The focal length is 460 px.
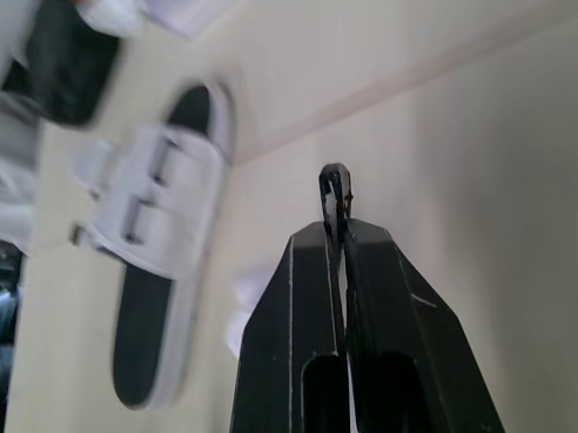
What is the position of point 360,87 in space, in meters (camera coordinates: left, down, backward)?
(-0.039, -0.071, -0.248)

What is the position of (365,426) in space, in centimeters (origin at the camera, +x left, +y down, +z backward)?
(-1.1, 3.0, -6.5)

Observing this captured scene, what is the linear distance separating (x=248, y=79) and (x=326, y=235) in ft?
0.87

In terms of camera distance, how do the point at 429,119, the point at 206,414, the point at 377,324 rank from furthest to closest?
the point at 206,414 → the point at 429,119 → the point at 377,324

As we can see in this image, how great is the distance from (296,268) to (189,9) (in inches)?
14.46

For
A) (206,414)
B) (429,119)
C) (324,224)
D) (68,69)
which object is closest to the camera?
(324,224)

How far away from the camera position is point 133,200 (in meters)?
0.31

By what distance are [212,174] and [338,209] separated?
22.9cm

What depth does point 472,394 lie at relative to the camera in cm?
6.0

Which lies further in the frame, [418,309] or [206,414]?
[206,414]

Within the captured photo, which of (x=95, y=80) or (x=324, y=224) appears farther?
(x=95, y=80)

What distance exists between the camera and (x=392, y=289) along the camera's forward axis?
0.232 ft

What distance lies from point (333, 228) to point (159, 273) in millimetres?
245

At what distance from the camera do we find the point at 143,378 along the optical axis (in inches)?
13.16

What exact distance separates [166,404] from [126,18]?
16.05 inches

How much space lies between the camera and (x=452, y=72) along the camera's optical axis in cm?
20.5

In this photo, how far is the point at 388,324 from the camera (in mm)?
66

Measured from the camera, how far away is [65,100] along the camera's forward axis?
20.60 inches

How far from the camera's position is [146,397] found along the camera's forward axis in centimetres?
33.0

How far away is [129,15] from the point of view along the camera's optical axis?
0.51 meters

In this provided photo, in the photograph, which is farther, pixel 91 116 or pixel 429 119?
pixel 91 116

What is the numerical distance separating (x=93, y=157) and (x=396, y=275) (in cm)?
46.0

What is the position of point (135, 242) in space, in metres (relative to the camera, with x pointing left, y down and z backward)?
(0.102, 0.017, -0.308)
